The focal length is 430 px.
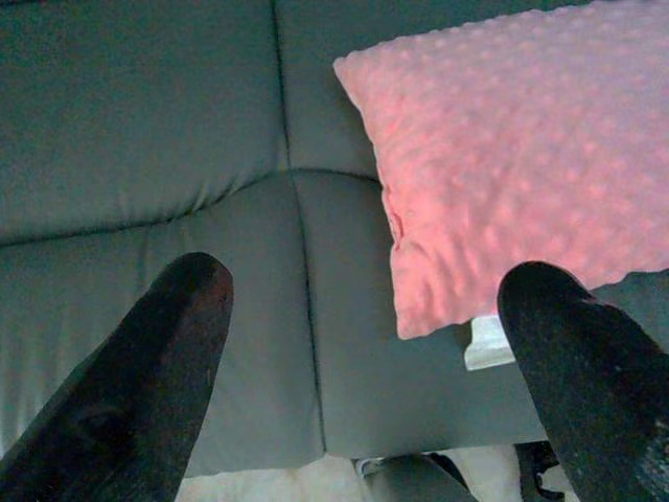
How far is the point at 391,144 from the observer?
33.3 centimetres

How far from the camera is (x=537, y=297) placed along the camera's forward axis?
8.7 centimetres

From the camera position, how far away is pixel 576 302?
8.0 centimetres

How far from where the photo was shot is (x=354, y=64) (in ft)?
1.223

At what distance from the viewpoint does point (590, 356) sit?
0.227 ft

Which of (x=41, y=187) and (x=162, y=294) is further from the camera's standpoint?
(x=41, y=187)

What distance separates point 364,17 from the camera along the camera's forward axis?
44.0cm

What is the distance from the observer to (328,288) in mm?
343

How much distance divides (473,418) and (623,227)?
175 millimetres

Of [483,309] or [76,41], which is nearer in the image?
[483,309]

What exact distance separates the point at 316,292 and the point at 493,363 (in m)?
0.145

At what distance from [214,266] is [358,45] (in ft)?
1.303

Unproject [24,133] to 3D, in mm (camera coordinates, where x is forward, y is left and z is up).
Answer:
(369, 273, 102)

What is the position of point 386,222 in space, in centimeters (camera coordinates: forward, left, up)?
(36.0, -4.1, 2.4)

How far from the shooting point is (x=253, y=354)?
325 mm

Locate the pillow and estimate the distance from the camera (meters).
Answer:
(522, 157), 0.300 meters

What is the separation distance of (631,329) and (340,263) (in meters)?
0.283

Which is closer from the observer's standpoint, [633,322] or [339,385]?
[633,322]
